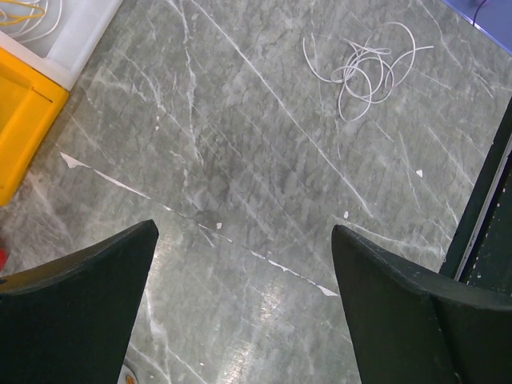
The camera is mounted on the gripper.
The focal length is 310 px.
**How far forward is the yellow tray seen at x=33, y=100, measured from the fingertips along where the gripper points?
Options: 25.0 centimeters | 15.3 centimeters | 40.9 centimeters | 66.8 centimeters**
15.3 centimeters

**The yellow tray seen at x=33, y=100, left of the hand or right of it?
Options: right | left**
left

